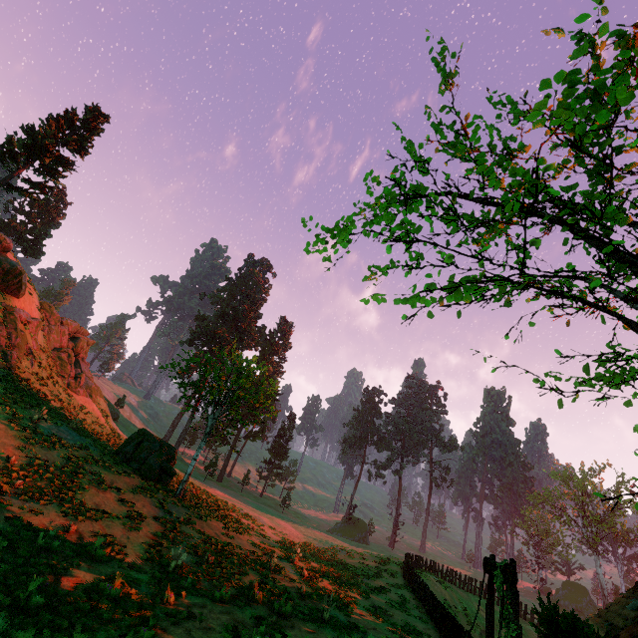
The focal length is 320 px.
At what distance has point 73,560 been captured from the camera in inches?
347

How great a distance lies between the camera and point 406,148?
20.7 ft

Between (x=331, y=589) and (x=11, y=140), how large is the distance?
38.2 metres

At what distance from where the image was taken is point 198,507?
20547mm

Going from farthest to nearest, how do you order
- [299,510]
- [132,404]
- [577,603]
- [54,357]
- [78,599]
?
[132,404] → [299,510] → [577,603] → [54,357] → [78,599]

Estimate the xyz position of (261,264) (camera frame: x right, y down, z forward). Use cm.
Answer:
(-1238, -1173, 6888)

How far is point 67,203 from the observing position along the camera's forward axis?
5534 cm

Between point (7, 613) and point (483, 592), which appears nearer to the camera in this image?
point (7, 613)

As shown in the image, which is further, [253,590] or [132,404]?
[132,404]

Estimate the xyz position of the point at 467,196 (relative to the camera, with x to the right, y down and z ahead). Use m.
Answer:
(3.91, -3.23, 8.43)

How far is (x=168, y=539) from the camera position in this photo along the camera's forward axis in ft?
42.9

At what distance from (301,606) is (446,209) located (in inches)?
560

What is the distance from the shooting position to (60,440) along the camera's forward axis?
15.8m

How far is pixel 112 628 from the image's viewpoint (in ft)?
21.9

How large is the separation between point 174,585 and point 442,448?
72.0 meters

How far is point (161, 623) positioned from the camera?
762 centimetres

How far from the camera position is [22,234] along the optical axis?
49.0 m

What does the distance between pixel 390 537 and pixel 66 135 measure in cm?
8427

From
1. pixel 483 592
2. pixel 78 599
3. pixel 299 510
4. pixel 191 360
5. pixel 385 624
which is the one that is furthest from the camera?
pixel 299 510

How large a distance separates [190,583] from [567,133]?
14.1m

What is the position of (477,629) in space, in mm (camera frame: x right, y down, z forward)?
(13172, 25887, 26594)

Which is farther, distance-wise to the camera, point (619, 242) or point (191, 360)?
point (191, 360)

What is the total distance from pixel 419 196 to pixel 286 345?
57.7m
